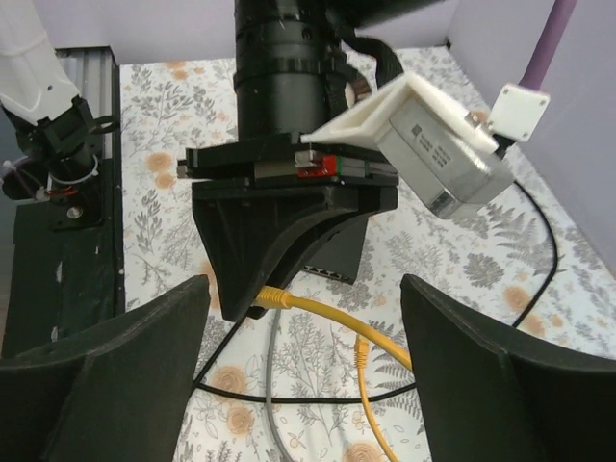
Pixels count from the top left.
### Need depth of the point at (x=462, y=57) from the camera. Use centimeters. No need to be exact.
85 centimeters.

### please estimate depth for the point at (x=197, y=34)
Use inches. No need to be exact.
29 inches.

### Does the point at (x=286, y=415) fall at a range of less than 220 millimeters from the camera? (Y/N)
N.

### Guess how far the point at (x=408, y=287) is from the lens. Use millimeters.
135 millimeters.

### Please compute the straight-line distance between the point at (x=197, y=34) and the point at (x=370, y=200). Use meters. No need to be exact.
0.71 meters.

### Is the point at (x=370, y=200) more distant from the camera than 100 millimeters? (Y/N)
Y.

